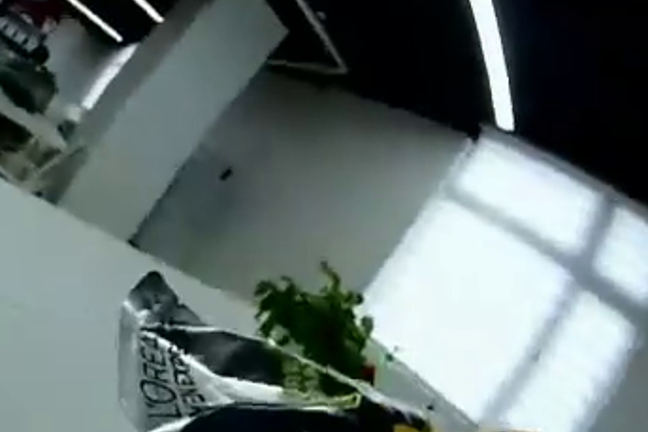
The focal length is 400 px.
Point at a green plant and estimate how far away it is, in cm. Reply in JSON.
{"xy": [319, 323], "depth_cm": 107.8}
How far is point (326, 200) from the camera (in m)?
3.10
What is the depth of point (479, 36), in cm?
168.9
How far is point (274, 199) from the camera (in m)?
3.33
